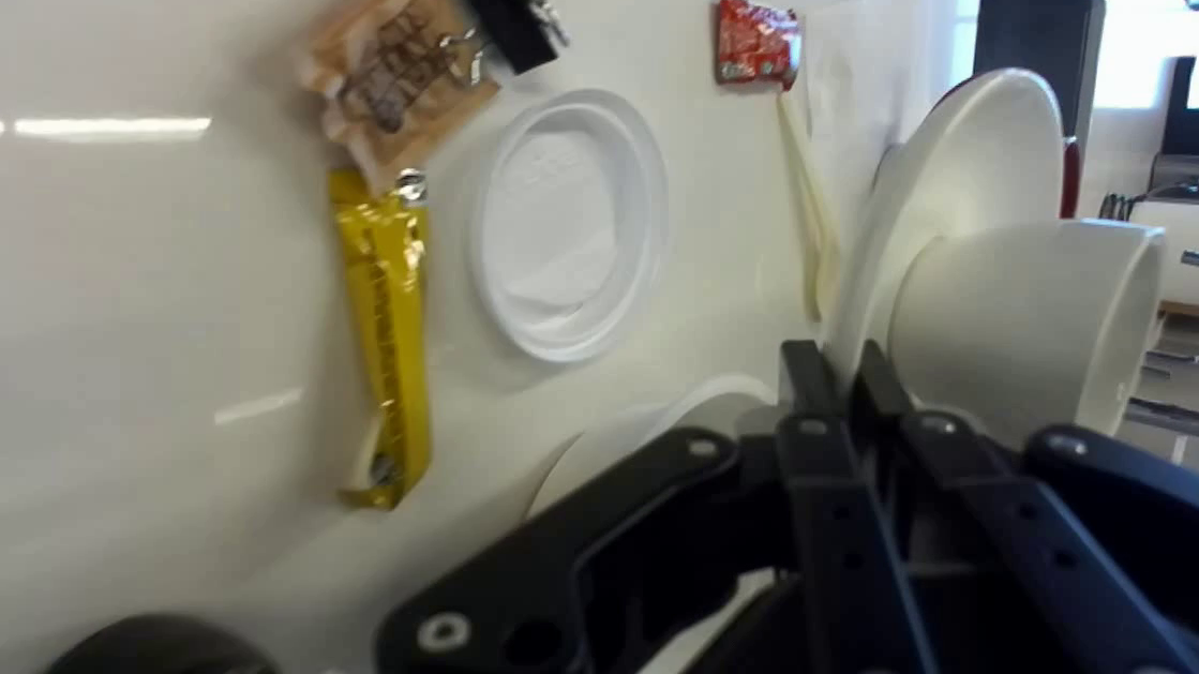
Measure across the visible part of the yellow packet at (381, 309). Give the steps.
True span ≈ 8.6 cm
Opposite edges: (378, 198), (389, 508)
Span in the image = √((389 − 378)² + (508 − 198)²) = 310 px
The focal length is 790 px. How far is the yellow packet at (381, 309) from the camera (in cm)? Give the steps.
Depth = focal length × true span / span in the image = 790 × 8.6 / 310 = 21.9 cm
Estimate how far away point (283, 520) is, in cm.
21.1
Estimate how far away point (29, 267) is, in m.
0.16
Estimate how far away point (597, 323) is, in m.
0.29
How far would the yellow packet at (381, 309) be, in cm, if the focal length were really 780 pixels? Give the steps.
Depth = focal length × true span / span in the image = 780 × 8.6 / 310 = 21.6 cm
